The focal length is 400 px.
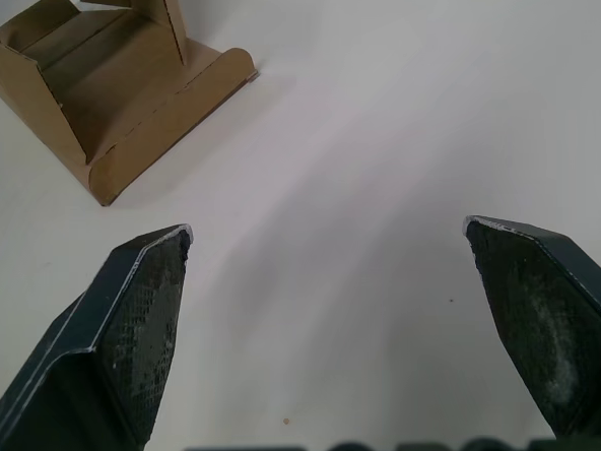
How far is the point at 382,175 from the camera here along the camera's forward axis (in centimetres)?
16.4

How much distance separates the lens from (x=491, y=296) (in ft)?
0.30

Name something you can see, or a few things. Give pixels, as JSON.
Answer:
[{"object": "box", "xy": [92, 92]}]

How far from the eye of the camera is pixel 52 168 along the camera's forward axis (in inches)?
7.94

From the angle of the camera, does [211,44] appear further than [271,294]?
Yes

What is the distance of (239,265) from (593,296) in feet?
0.37

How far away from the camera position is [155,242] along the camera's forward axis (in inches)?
3.08

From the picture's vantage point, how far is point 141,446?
69 mm

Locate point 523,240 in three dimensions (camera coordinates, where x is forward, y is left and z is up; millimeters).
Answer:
(78, -44, -3)

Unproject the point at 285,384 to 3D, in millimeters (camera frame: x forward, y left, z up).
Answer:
(127, 5, -51)

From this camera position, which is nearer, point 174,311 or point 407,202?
point 174,311

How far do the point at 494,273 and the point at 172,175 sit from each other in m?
0.14

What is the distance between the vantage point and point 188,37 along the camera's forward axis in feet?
0.79

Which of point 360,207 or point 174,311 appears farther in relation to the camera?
point 360,207

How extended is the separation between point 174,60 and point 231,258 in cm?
12.4

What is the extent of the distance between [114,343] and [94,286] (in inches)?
0.43

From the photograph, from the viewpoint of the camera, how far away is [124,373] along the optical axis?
0.207 ft

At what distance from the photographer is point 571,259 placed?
69 millimetres
